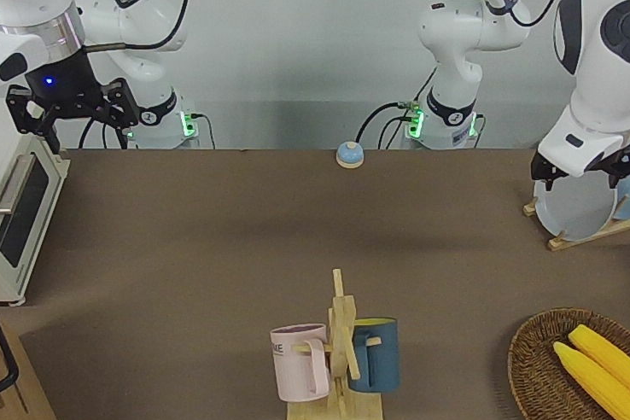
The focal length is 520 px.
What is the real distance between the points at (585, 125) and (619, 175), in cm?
18.6
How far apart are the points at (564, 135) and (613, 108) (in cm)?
7.8
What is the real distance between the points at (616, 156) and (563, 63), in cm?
16.1
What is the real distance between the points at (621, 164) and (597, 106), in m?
0.23
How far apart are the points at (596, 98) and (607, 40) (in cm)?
7.2
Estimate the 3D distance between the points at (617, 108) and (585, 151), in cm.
7.2
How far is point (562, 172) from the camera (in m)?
0.79
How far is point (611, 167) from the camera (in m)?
0.76
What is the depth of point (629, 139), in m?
0.66
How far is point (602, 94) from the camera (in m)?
0.58
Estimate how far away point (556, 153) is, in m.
0.67
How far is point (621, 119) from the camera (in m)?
0.61
